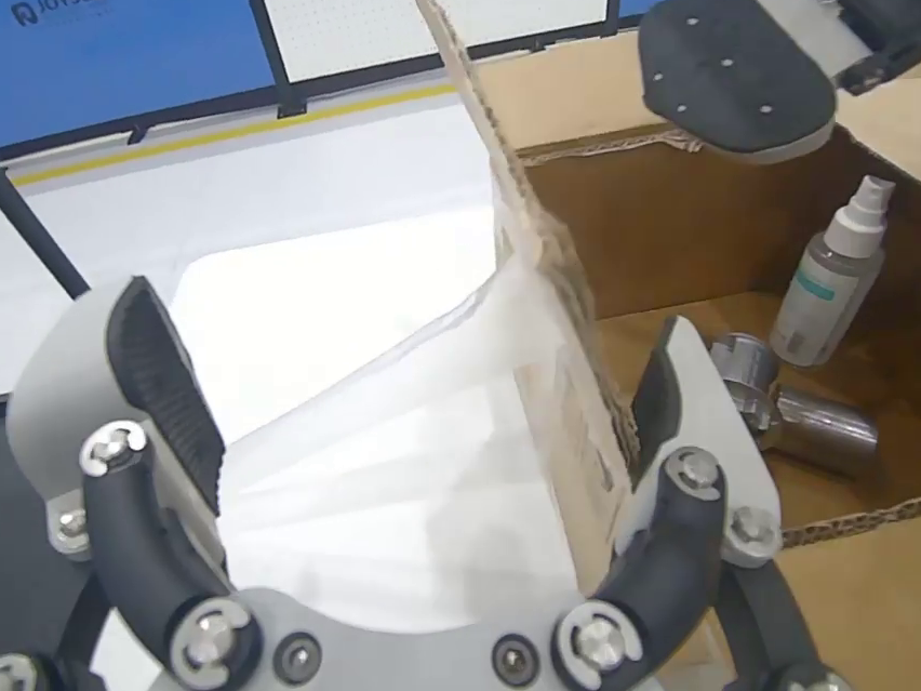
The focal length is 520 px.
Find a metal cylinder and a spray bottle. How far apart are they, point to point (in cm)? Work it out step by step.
Metal cylinder: pixel (824, 432), depth ≈ 27.6 cm
Spray bottle: pixel (839, 265), depth ≈ 28.4 cm
Difference in the image plane ≈ 9.4 cm
Depth difference = 28.4 − 27.6 = 0.8 cm
Distance = √(difference in the image plane² + depth difference²) = √(9.4² + 0.8²) = 9.4 cm
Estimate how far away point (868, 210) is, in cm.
26.6
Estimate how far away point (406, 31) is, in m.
2.236
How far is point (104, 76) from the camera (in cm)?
221.9
